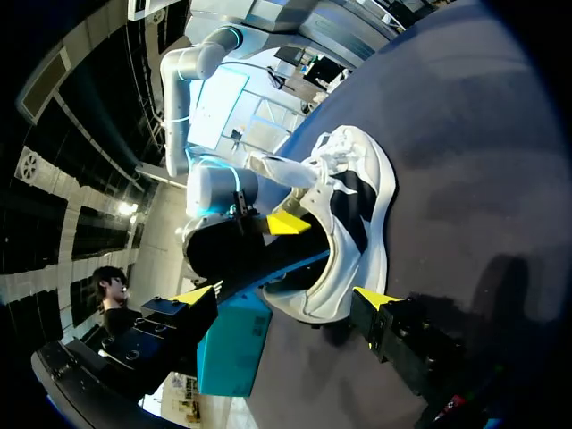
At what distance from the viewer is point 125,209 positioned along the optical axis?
514.9 centimetres

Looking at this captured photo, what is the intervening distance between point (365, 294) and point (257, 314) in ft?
1.201

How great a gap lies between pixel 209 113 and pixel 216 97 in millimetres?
201

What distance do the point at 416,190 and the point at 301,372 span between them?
0.317m

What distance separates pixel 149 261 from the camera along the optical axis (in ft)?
18.962

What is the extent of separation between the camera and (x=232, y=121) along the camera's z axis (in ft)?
11.617

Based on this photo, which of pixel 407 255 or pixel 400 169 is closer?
pixel 407 255

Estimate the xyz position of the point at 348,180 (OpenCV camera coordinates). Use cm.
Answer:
(7.3, -4.3, 20.4)

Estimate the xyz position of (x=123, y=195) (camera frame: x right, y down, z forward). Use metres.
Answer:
(-5.670, -0.842, 4.860)

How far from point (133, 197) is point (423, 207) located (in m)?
7.792

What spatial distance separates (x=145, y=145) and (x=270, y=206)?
23.167ft

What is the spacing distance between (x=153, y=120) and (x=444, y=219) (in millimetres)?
7561

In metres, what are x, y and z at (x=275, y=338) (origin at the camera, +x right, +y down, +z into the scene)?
(-0.018, 0.257, 0.350)

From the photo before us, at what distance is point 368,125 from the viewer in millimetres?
287

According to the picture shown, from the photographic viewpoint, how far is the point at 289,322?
0.330 metres

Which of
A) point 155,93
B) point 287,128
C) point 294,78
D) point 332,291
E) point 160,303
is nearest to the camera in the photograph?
point 160,303

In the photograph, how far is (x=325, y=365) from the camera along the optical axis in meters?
0.203

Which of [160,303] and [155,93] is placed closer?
[160,303]

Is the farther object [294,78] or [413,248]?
[294,78]

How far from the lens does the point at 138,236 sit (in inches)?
221.71

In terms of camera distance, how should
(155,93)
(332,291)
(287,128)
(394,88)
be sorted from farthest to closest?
(155,93) → (287,128) → (394,88) → (332,291)

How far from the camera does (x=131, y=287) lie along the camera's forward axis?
5457 millimetres

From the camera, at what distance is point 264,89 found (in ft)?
9.790
